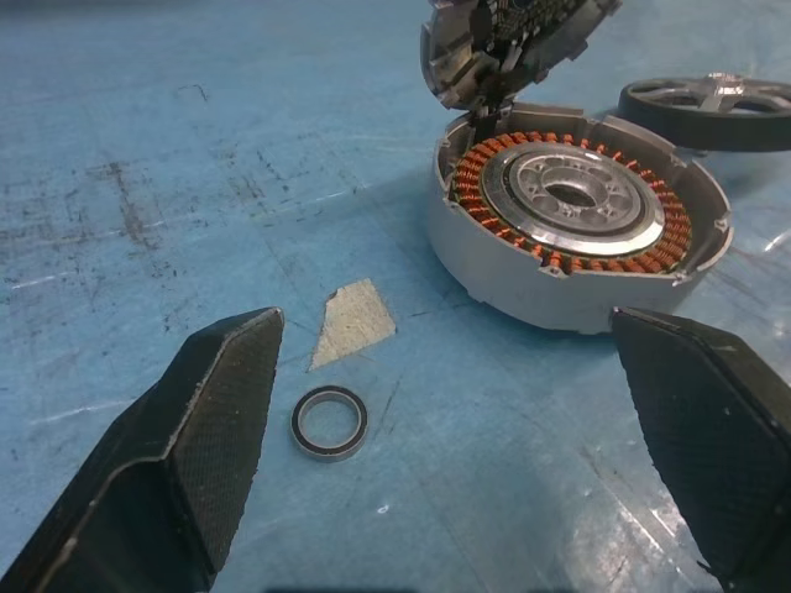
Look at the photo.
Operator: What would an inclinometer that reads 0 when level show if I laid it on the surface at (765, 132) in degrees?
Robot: 70°
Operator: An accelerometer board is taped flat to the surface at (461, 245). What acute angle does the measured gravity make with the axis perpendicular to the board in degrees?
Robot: 88°
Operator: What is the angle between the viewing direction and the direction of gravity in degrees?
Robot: 42°
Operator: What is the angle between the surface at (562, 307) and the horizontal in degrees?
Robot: 87°
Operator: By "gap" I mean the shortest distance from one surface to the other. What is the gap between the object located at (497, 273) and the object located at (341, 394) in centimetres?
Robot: 4.5 cm
